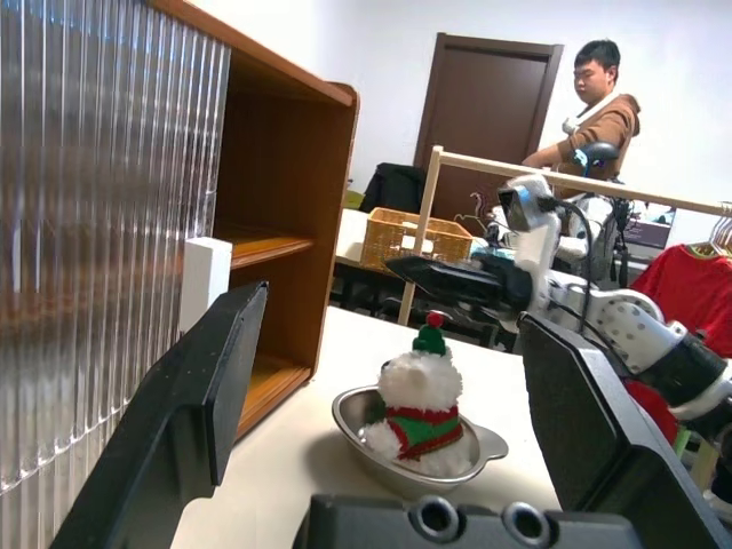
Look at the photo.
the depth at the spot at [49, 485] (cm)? 22.0
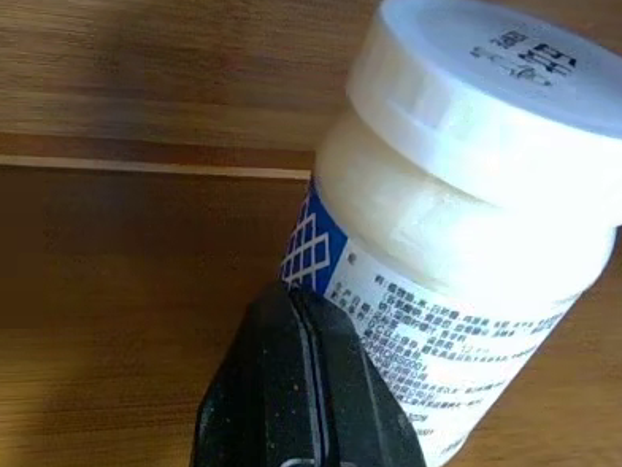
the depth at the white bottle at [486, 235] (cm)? 9.4
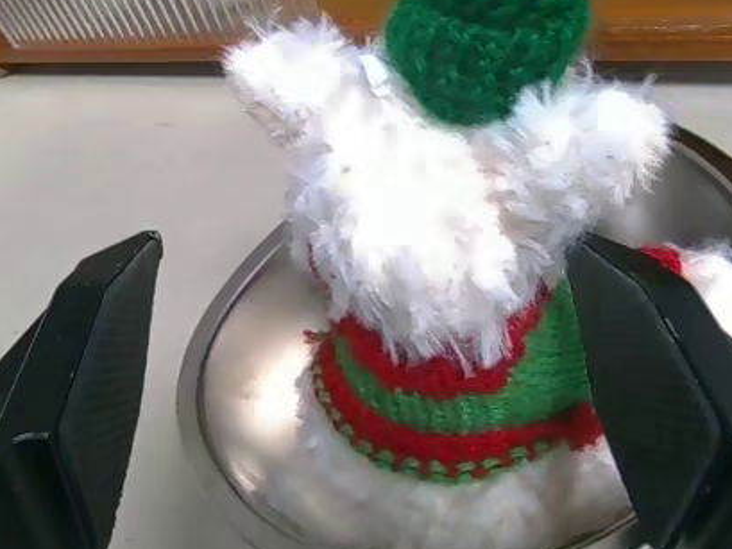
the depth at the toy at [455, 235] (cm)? 12.0
